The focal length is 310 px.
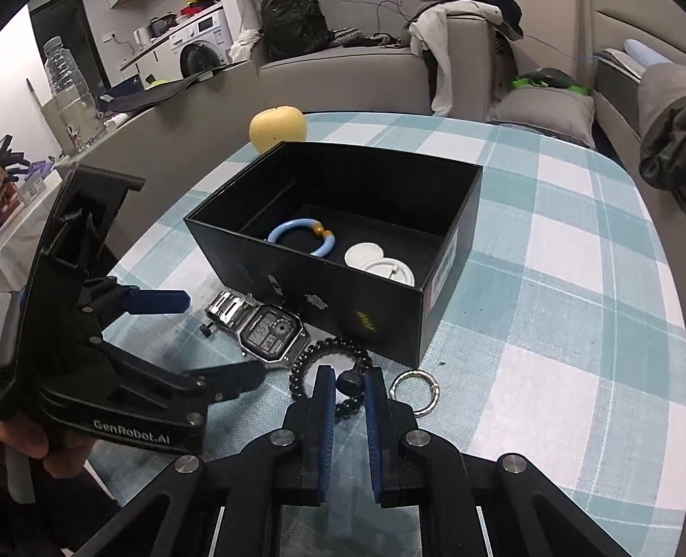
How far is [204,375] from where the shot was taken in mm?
135

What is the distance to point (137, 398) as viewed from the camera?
0.104 m

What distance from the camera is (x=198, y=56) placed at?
157.2 centimetres

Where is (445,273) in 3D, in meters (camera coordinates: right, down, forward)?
(0.053, -0.003, 0.156)

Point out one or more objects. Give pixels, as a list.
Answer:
- silver ring (415, 391)
- small black stud (349, 380)
- black bead bracelet (331, 350)
- blue bangle (301, 243)

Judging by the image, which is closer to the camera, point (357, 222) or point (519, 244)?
point (519, 244)

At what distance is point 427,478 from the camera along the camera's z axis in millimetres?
63

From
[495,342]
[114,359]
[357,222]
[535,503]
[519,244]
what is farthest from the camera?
[357,222]

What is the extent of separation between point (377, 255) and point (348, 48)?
1.522 meters

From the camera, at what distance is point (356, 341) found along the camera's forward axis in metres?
0.187

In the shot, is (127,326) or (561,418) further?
(127,326)

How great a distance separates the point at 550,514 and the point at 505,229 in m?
0.239

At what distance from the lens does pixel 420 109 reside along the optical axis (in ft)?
3.905

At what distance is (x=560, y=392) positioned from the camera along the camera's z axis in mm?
145

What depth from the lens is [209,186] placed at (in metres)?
0.391

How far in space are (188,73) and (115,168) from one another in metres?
2.117

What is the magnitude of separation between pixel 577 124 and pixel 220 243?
1391mm

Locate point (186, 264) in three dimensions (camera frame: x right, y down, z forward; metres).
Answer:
(-0.154, -0.015, 0.282)
